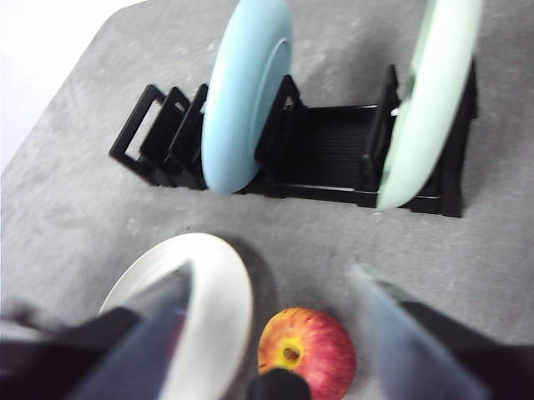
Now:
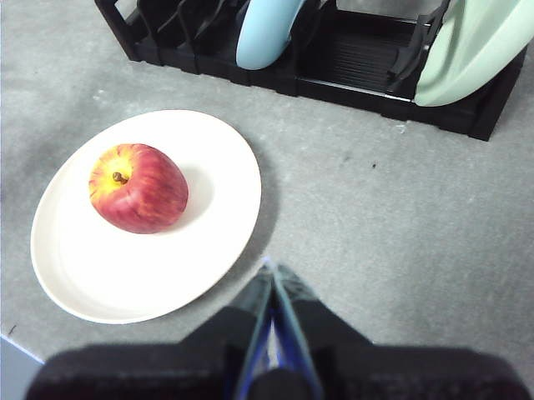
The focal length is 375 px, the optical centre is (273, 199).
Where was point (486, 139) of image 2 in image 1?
[459, 216]
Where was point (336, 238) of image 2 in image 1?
hidden
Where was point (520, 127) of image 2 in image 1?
[493, 197]
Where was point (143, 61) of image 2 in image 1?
[161, 185]
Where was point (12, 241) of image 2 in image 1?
hidden
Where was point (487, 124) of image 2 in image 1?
[453, 203]
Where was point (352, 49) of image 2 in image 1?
[326, 141]
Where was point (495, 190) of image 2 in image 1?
[473, 272]
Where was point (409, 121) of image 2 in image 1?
hidden
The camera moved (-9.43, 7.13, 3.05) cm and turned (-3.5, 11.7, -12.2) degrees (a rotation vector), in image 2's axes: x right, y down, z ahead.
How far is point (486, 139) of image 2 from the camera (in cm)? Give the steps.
Match in image 1: (459, 216)
Lens distortion: small
With the camera's turn undone = (459, 216) rotated by (3.5, -11.7, 12.2) degrees = (367, 221)
Parallax in x = 367 - 486 = -119 px
Pixels from centre = 367 - 273 = 94 px
Depth = (focal length * move right - pixels from centre * move ahead) / parallax = (375 * (-9.43) - 94 * 3.05) / (-119) = (-3536.25 - 286.7) / (-119) = -3822.95 / (-119) = 32.1 cm
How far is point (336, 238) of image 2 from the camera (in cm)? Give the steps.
Match in image 1: hidden, so can't triangulate
Estimated depth: about 30.2 cm
